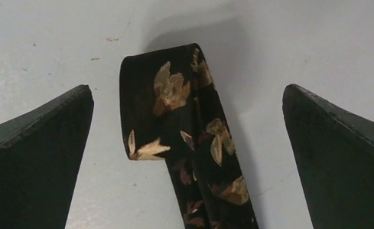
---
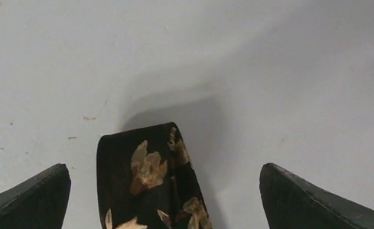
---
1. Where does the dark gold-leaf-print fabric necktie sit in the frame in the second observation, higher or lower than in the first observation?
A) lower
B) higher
A) lower
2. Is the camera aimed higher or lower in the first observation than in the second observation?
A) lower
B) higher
A) lower
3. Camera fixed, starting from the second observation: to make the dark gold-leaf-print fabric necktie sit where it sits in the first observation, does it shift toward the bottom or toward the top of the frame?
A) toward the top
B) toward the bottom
A) toward the top
